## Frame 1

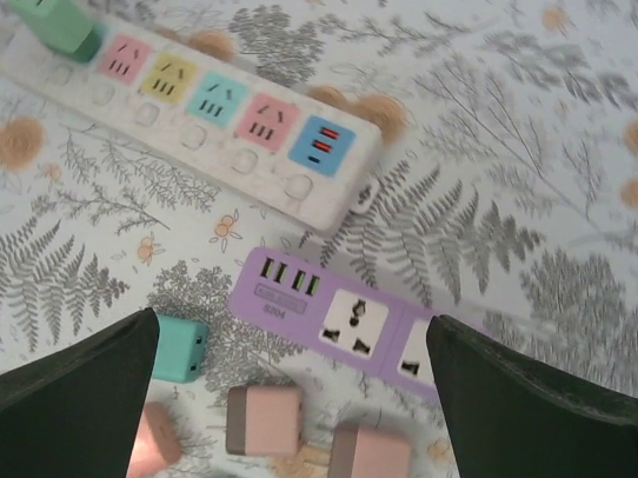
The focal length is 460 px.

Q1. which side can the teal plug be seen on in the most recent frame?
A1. Left.

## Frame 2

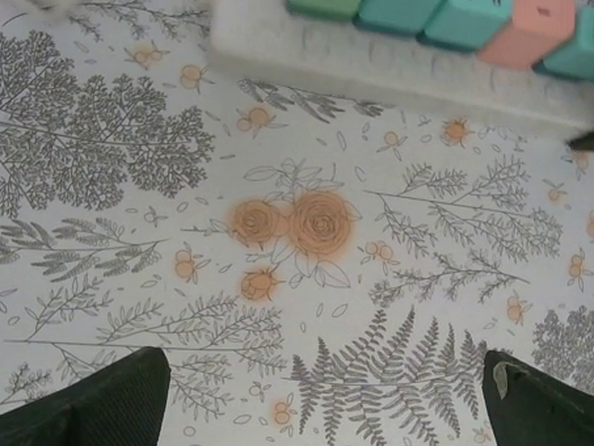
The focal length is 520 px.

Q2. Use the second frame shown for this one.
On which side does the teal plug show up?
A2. Right.

